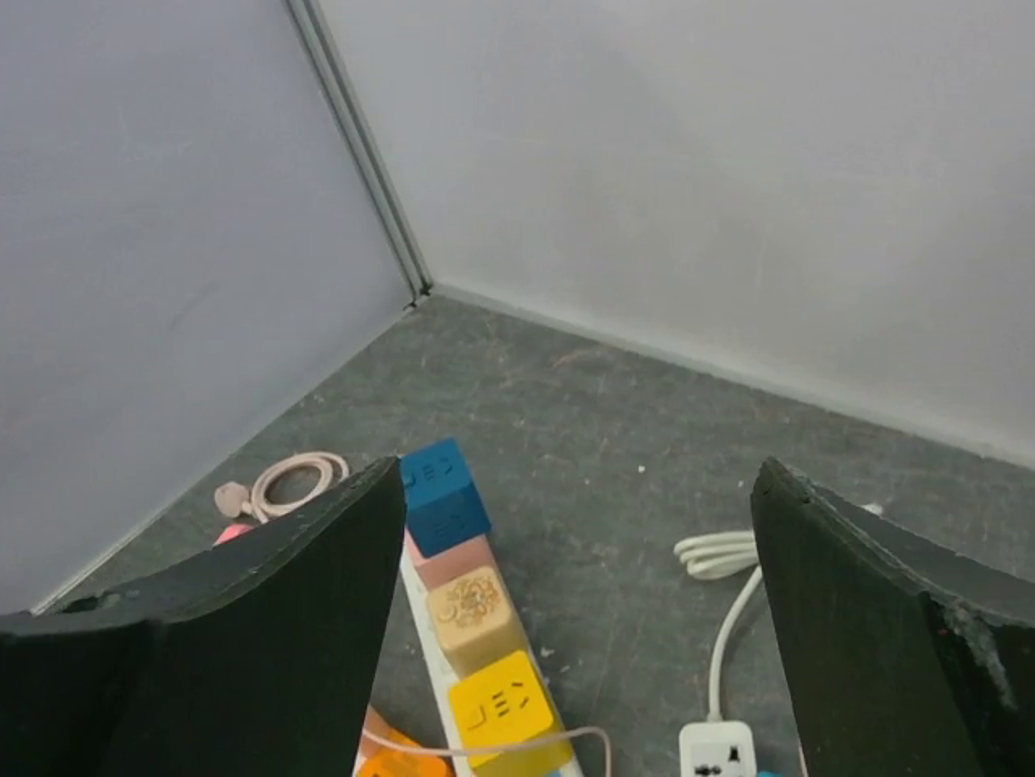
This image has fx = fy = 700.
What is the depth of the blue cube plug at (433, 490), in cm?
54.9
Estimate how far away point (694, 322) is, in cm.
77.4
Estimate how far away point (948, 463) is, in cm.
62.1
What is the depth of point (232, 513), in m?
0.747
